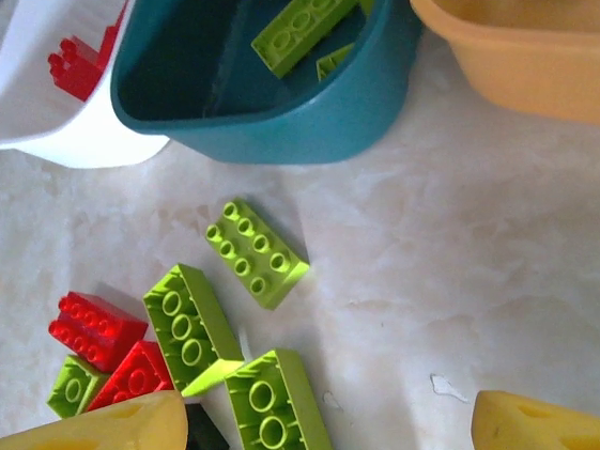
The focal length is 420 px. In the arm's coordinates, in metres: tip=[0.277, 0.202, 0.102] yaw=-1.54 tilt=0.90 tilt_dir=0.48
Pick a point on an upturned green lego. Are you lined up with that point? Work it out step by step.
Upturned green lego: at (283, 436)
Where the gripper would land if lowered straight down: (438, 405)
Gap right in the image ≈ -0.059 m
Gap up in the image ≈ -0.012 m
Image right, in the arm's axes = (cos(yaw), sin(yaw)) = (cos(-1.54), sin(-1.54)) = (0.031, -1.000)
Image up, in the arm's axes = (-sin(yaw), cos(yaw)) = (1.000, 0.031)
Move = gap right * image right + gap up * image up = -0.059 * (0.031, -1.000) + (-0.012) * (1.000, 0.031) = (-0.014, 0.059) m
Goal = tip + move = (0.277, 0.202) + (-0.014, 0.059) = (0.263, 0.261) m
Length of the move = sqrt((-0.014)^2 + 0.059^2) = 0.061 m
Lined up (within 0.02 m)? 0.061 >= 0.02, so no
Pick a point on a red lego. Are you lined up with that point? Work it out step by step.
Red lego: at (76, 56)
Where the gripper would land if lowered straight down: (438, 405)
Gap right in the image ≈ -0.237 m
Gap up in the image ≈ 0.246 m
Image right, in the arm's axes = (cos(yaw), sin(yaw)) = (cos(-1.54), sin(-1.54)) = (0.031, -1.000)
Image up, in the arm's axes = (-sin(yaw), cos(yaw)) = (1.000, 0.031)
Move = gap right * image right + gap up * image up = -0.237 * (0.031, -1.000) + 0.246 * (1.000, 0.031) = (0.239, 0.245) m
Goal = tip + move = (0.277, 0.202) + (0.239, 0.245) = (0.516, 0.447) m
Length of the move = sqrt(0.239^2 + 0.245^2) = 0.342 m
Lined up (within 0.02 m)? 0.342 >= 0.02, so no
